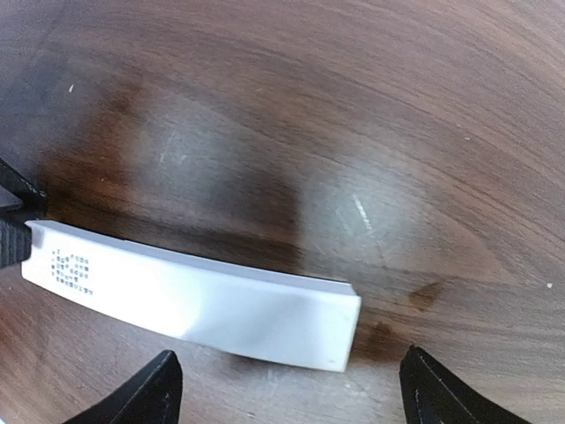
Q1. Guess how far the small printed block at (72, 269) is from the lens. A rough figure will do.
A1. 103 millimeters

Q2. Estimate the true distance between pixel (94, 130) and the small printed block at (72, 269). A rough figure will do.
A2. 73 millimeters

Q3. What's the distance between pixel (422, 63) and pixel (390, 410)? A rough figure will do.
A3. 164 millimeters

Q4. Do you think pixel (422, 63) or pixel (271, 290) is closer to the camera?
A4. pixel (271, 290)

Q5. How far is pixel (404, 268) away from pixel (516, 268)? A rough figure will do.
A5. 60 millimeters

Q6. Can you tell how far pixel (390, 410) is from the camera? A rough figure will do.
A6. 115 millimeters

